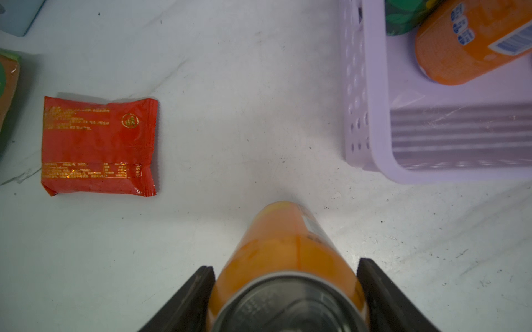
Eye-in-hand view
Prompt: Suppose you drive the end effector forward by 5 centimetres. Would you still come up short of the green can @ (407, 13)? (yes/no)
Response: yes

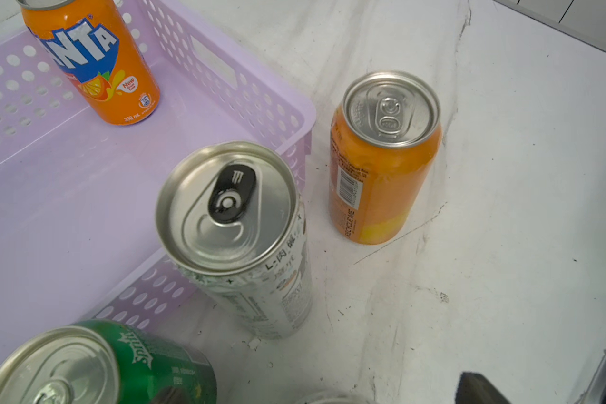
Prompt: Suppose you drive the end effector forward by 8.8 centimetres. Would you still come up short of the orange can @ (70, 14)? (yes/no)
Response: yes

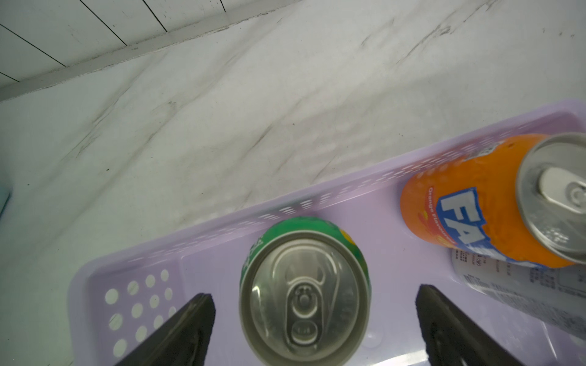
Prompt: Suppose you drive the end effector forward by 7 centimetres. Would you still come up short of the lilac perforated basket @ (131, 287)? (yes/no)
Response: no

